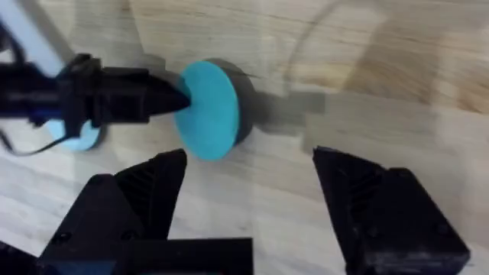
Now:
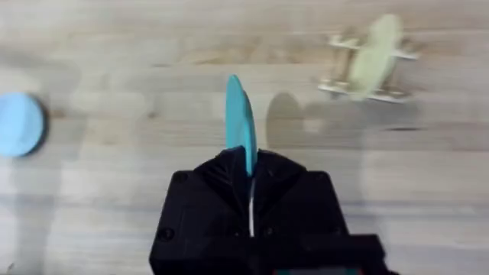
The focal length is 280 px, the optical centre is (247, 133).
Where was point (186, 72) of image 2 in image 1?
[285, 91]
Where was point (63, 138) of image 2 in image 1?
[123, 141]
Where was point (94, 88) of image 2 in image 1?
hidden
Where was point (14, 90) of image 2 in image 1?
hidden
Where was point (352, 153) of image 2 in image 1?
out of view
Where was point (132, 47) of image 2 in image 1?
[209, 39]
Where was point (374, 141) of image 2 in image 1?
out of view
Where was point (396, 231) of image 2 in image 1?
out of view
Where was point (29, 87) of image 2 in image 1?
hidden
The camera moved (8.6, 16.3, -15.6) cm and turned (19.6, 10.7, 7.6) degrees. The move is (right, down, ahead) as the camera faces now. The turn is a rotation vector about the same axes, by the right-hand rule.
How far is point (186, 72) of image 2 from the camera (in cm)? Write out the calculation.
In image 1: (285, 91)
Lens distortion: small
Without the rotation = (285, 91) rotated by (-19.6, -10.7, -7.6) degrees = (233, 187)
Parallax in y = 187 - 72 = 115 px
Pixels from centre = 187 - 133 = 54 px
Depth = (focal length · move down - pixels from centre · move ahead) / parallax = (280 · 16.3 - 54 · (-15.6)) / 115 = (4564 - (-842.4)) / 115 = 5406.4 / 115 = 47.0 cm
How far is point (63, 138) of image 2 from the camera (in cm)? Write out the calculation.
In image 1: (123, 141)
Lens distortion: small
Without the rotation = (123, 141) rotated by (-19.6, -10.7, -7.6) degrees = (48, 274)
Parallax in y = 274 - 138 = 136 px
Pixels from centre = 274 - 133 = 141 px
Depth = (focal length · move down - pixels from centre · move ahead) / parallax = (280 · 16.3 - 141 · (-15.6)) / 136 = (4564 - (-2199.6)) / 136 = 6763.6 / 136 = 49.7 cm
